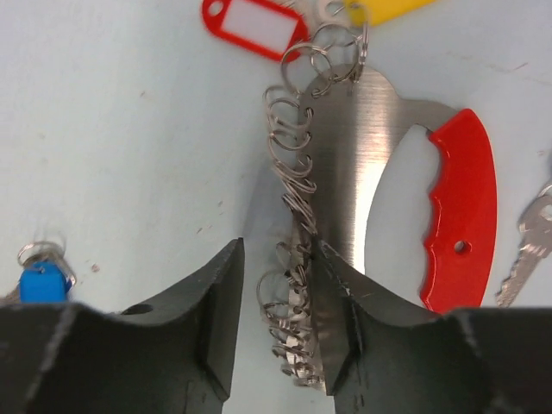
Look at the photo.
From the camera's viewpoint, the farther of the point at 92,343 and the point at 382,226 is the point at 382,226.
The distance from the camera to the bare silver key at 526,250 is 15.1 centimeters.
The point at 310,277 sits 15.5 centimeters from the camera.
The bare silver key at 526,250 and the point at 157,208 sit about 17.1 centimeters from each other.
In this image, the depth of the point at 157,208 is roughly 15.9 centimeters.
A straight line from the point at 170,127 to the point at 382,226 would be 10.7 centimeters long.
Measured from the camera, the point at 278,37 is 14.6 centimeters away.
